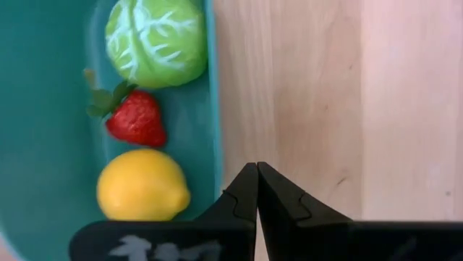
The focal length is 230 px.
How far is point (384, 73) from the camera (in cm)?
12.5
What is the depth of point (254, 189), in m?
0.075
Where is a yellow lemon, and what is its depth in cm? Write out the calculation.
Pixel: (142, 189)
Edge pixels: (98, 184), (185, 184)
Apparent size = 185 - 98 = 87 px
Actual size ≈ 4.3 cm
Depth = focal length × actual size / apparent size = 230 × 4.3 / 87 = 11.4 cm
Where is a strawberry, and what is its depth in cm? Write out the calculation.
Pixel: (134, 123)
Edge pixels: (121, 140), (137, 90)
Apparent size = √((137 - 121)² + (140 - 90)²) = 52 px
Actual size ≈ 2.9 cm
Depth = focal length × actual size / apparent size = 230 × 2.9 / 52 = 12.8 cm
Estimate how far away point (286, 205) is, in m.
0.064
